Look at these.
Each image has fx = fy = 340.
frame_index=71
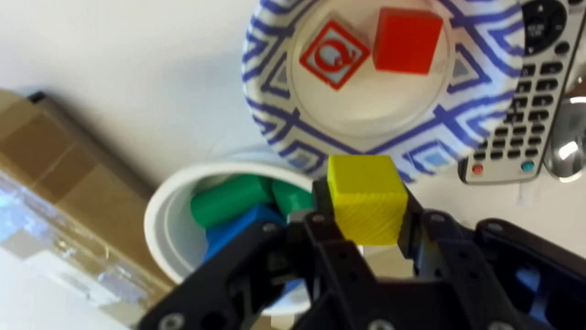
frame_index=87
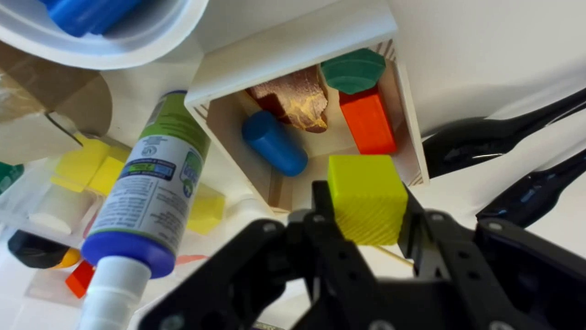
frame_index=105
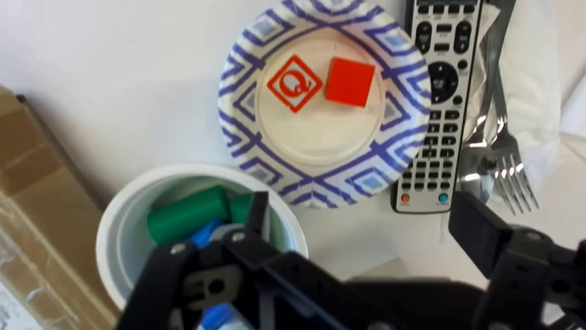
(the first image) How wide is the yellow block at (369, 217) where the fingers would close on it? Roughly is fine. Roughly 3 centimetres.
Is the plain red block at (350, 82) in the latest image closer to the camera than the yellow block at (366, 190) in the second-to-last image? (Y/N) N.
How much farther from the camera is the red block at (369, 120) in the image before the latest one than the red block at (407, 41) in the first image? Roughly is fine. 5 centimetres.
